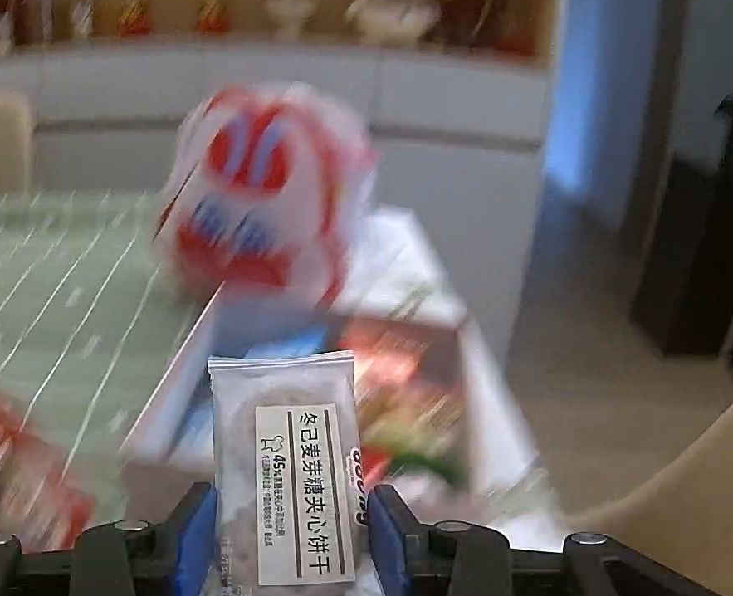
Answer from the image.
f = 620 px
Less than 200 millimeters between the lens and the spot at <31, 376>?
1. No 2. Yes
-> 1
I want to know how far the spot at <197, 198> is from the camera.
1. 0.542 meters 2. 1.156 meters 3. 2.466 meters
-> 1
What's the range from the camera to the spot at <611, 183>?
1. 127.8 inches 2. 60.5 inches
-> 1
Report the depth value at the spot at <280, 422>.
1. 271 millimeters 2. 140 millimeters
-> 2
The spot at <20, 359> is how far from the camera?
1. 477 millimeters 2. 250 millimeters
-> 1
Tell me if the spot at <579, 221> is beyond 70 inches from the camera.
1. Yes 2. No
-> 1
